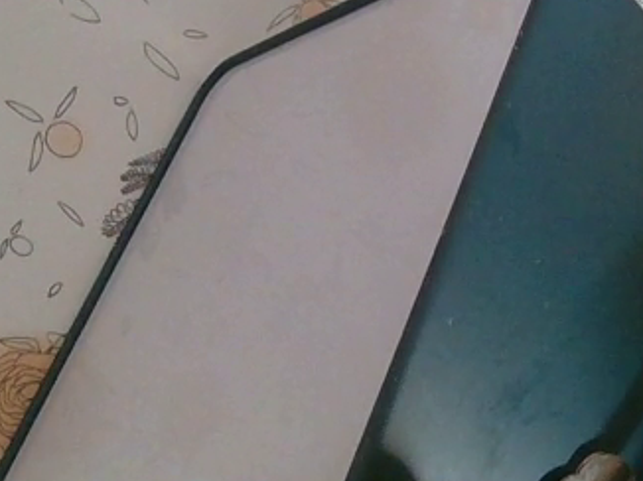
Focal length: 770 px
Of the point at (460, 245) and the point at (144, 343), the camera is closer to the point at (460, 245).
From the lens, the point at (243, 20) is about 22 cm away.
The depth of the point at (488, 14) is 12 cm.
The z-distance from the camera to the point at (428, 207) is 10 cm.
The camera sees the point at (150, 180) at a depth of 20 cm.
